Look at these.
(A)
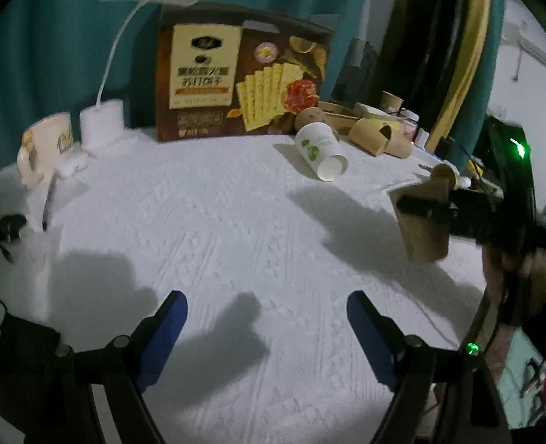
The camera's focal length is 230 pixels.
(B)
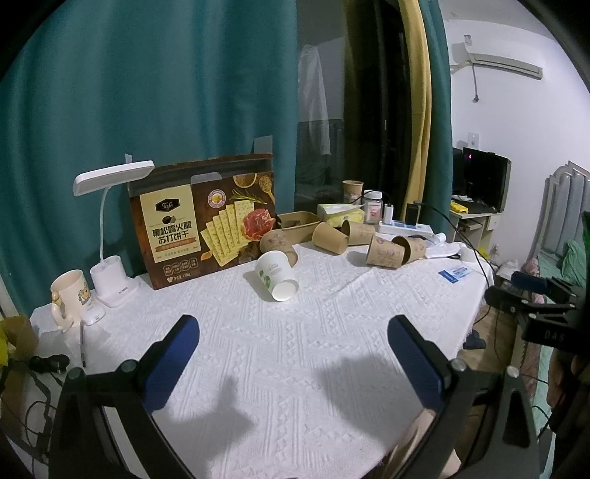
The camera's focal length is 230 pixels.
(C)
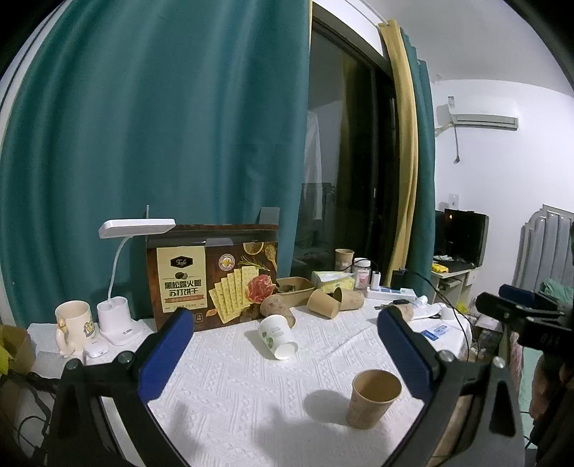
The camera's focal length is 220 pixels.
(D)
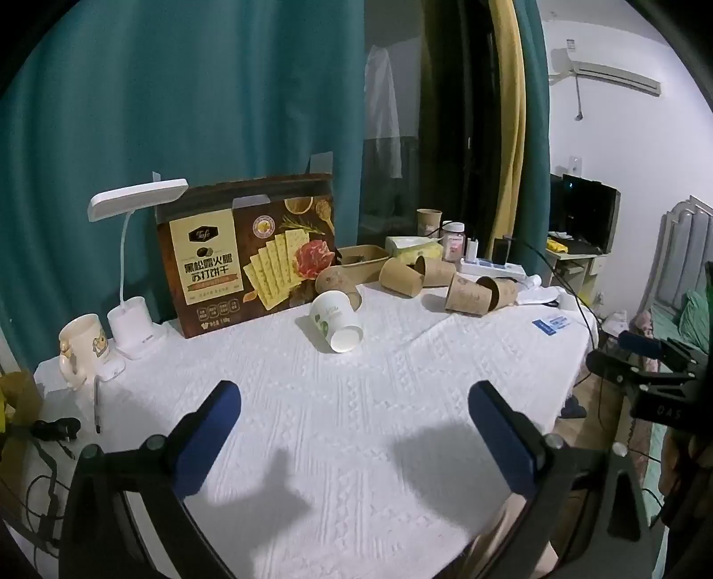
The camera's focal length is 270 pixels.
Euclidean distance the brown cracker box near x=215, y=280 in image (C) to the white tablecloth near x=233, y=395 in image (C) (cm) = 27
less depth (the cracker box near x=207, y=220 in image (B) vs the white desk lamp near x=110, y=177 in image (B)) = white desk lamp
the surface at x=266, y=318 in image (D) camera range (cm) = 51
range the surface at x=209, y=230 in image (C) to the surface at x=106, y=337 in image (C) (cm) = 37
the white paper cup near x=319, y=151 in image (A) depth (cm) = 33
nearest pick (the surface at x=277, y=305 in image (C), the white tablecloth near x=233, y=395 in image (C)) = white tablecloth near x=233, y=395 in image (C)
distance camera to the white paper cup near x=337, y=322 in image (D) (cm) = 41
